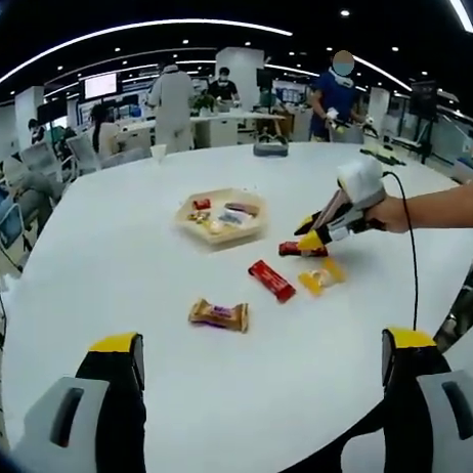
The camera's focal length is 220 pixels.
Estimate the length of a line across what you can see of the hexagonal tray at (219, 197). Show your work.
Actual size: about 20.8 cm
Edge pixels: (176, 224), (266, 209)
Size in the image = sqrt((266 - 176)^2 + (224 - 209)^2) = 91 px
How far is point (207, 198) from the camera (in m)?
0.55
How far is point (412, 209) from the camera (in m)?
0.30
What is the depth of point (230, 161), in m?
0.89
